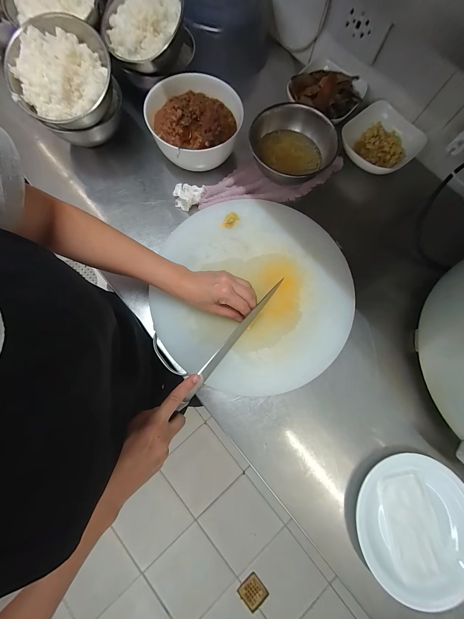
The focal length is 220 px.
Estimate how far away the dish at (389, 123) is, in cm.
48.3
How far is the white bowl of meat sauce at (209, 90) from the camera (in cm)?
45.5
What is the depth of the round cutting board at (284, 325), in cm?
40.7
